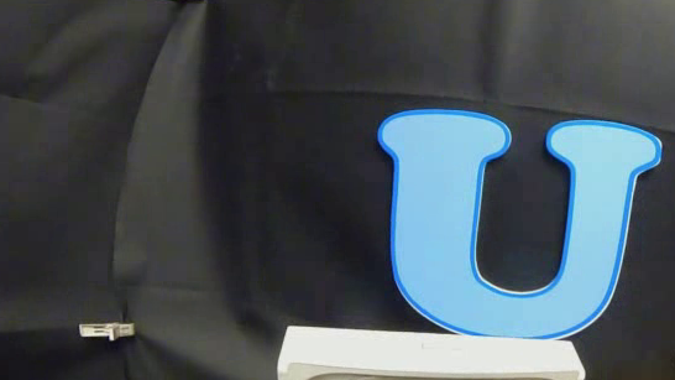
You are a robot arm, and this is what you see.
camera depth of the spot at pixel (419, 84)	49.1cm
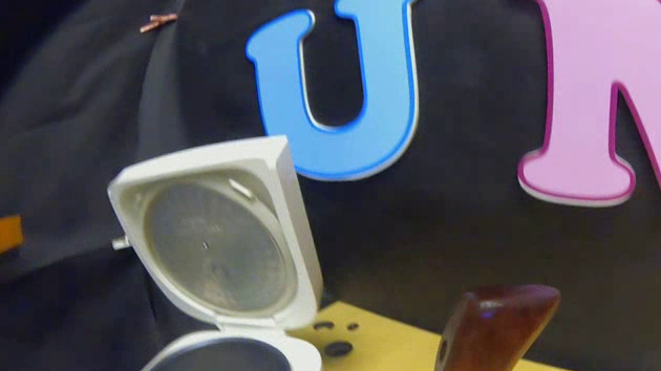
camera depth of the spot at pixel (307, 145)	45.1cm
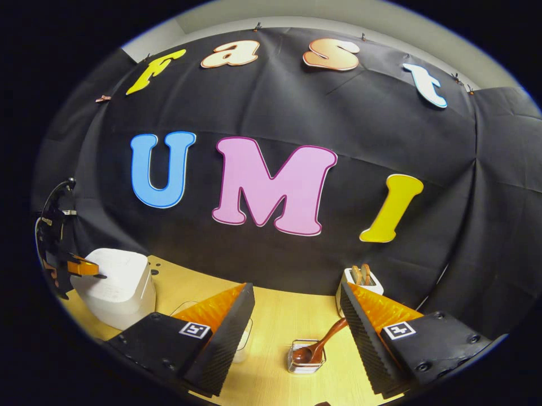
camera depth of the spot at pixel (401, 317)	6.2cm
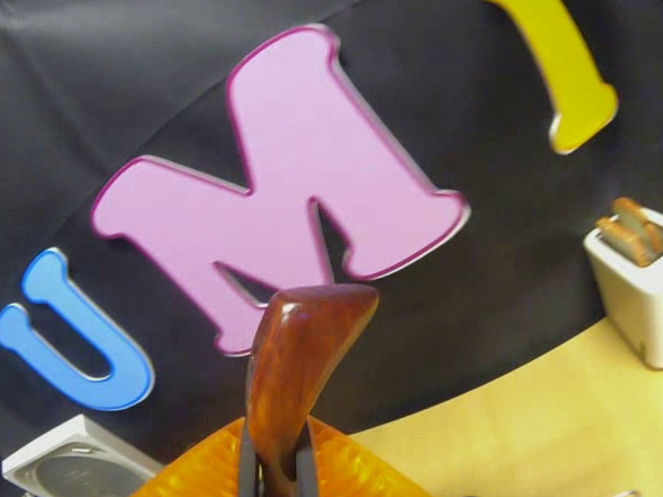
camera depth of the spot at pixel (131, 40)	29.6cm
